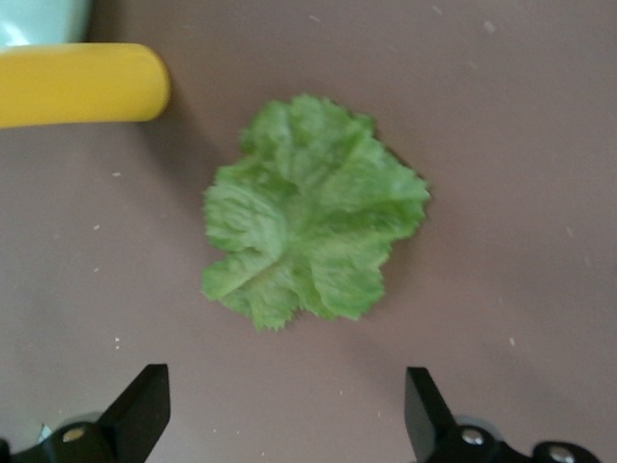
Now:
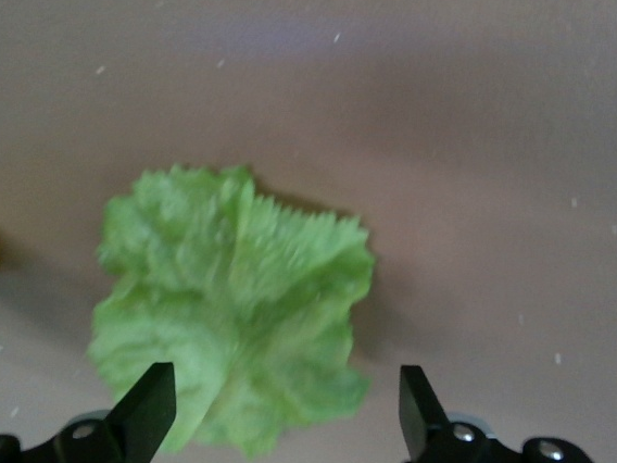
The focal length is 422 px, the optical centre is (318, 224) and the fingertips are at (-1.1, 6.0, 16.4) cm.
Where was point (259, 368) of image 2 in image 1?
[303, 262]
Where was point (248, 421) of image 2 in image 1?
[273, 299]
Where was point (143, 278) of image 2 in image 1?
[264, 162]
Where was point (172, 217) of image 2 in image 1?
[307, 129]
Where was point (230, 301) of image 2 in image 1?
[315, 202]
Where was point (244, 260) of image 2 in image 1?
[347, 173]
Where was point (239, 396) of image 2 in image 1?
[278, 277]
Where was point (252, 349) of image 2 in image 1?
[308, 244]
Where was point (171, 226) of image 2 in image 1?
[304, 135]
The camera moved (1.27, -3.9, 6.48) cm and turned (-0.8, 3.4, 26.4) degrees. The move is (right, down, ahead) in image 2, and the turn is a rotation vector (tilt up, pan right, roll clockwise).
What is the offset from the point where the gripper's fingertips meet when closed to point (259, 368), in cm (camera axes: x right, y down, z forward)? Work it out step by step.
Same point in image 1: (303, 262)
Lens distortion: small
With the camera's turn undone = (303, 262) rotated by (0.8, -3.4, -26.4) degrees = (296, 265)
Shift in y = 265 - 368 = -103 px
Pixels from centre = 265 - 224 = 41 px
Depth = (focal length × move down - pixels from centre × move ahead) / shift = (422 × (-3.9) - 41 × 6.48) / (-103) = (-1645.8 - 265.68) / (-103) = -1911.48 / (-103) = 18.6 cm
Right of the camera = (x - centre x) × depth / focal length = (259 - 318) × 18.6 / 422 = -2.6 cm
Down from the camera = (y - centre y) × depth / focal length = (368 - 224) × 18.6 / 422 = 6.3 cm
Offset = (right, down, depth) - fingertips = (-2.6, 6.3, 18.6) - (-1.1, 6.0, 16.4) = (-1.5, 0.3, 2.2) cm
Between the fingers? no
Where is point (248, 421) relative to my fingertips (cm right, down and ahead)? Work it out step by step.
Same point in image 1: (273, 299)
Lens distortion: small
With the camera's turn undone = (273, 299) rotated by (0.8, -3.4, -26.4) degrees = (285, 311)
Shift in y = 311 - 421 = -110 px
Pixels from centre = 311 - 224 = 87 px
Depth = (focal length × move down - pixels from centre × move ahead) / shift = (422 × (-3.9) - 87 × 6.48) / (-110) = (-1645.8 - 563.76) / (-110) = -2209.56 / (-110) = 20.1 cm
Right of the camera = (x - centre x) × depth / focal length = (248 - 318) × 20.1 / 422 = -3.3 cm
Down from the camera = (y - centre y) × depth / focal length = (421 - 224) × 20.1 / 422 = 9.4 cm
Offset = (right, down, depth) - fingertips = (-3.3, 9.4, 20.1) - (-1.1, 6.0, 16.4) = (-2.2, 3.4, 3.7) cm
Between the fingers? no
